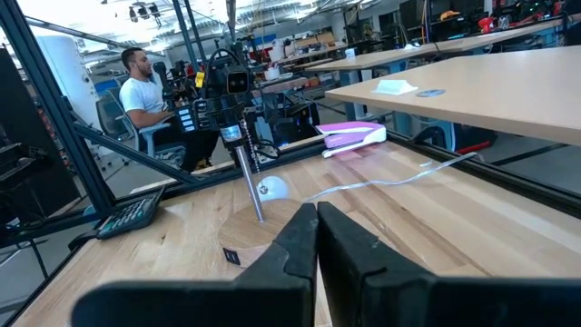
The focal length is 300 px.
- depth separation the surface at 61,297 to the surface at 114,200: 256 mm
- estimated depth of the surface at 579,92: 540 mm
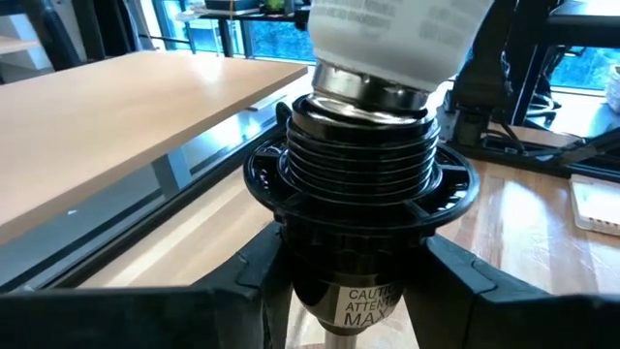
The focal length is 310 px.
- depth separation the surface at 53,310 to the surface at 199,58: 1025 mm
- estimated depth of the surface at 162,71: 949 mm
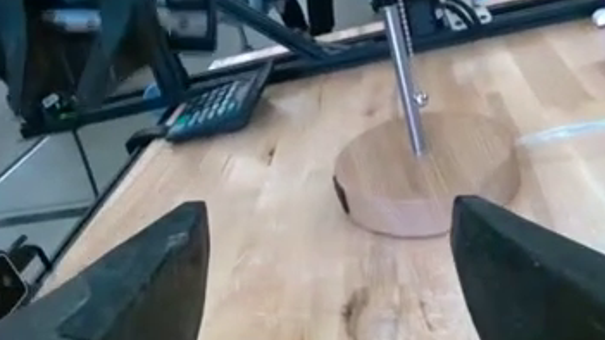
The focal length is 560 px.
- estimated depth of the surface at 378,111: 594 mm
